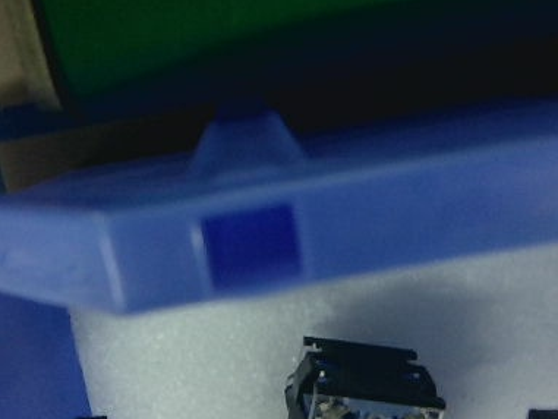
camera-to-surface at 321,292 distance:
0.189 m
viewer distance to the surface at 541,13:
0.142 m
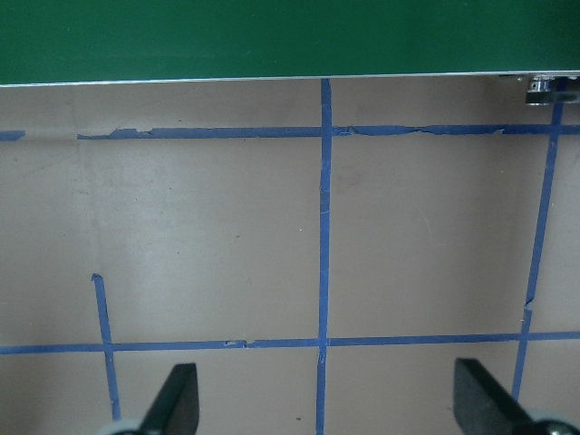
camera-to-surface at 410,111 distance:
0.425 m
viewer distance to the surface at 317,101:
0.419 m
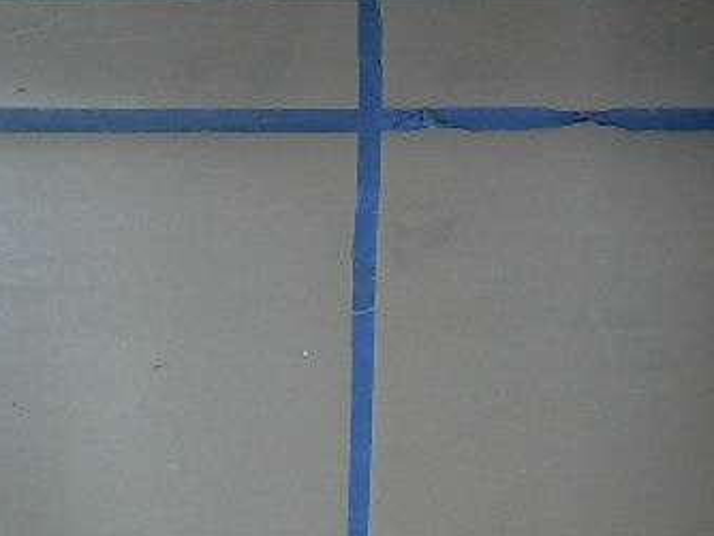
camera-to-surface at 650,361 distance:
0.465 m
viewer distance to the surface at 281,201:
0.433 m
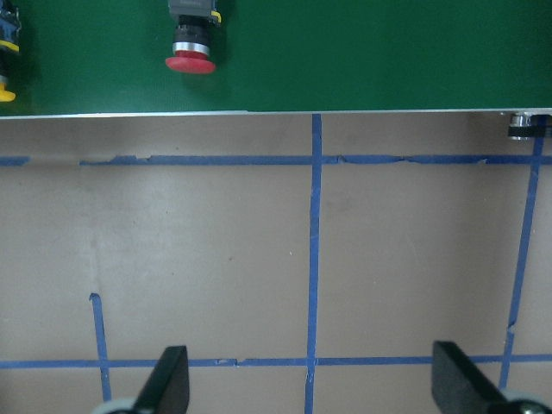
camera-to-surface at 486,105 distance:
0.343 m
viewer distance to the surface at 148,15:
0.328 m
